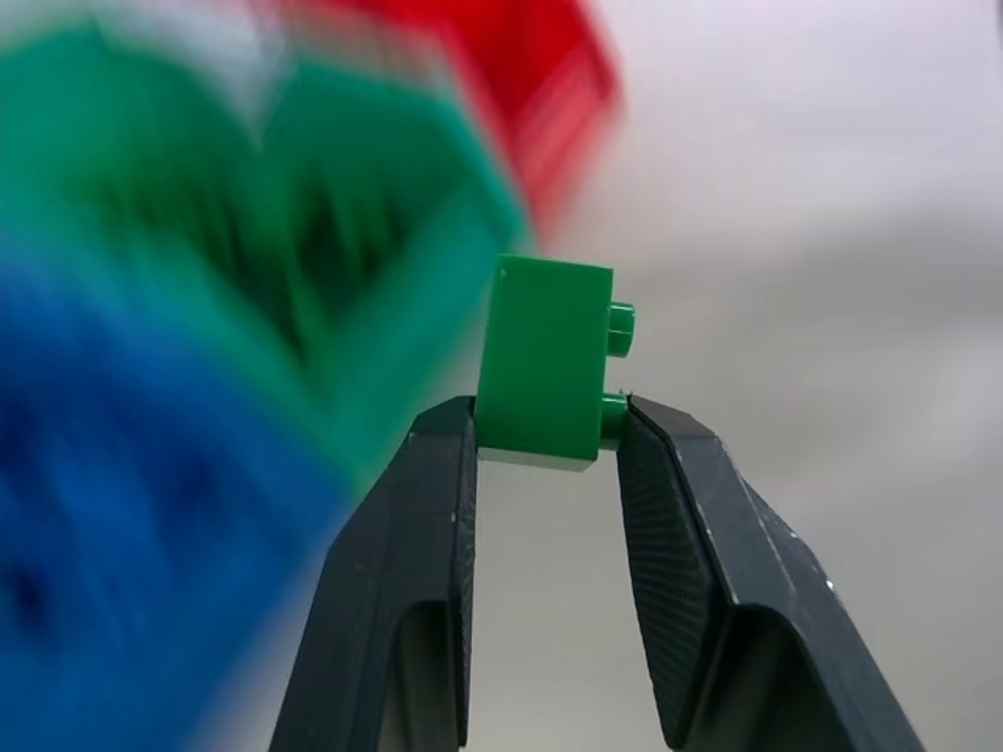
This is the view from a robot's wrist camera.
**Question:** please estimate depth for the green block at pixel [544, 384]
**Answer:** Roughly 9.2 cm.

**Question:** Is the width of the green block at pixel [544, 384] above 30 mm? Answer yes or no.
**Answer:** No.

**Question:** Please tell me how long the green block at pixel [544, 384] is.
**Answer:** Roughly 3.2 cm.

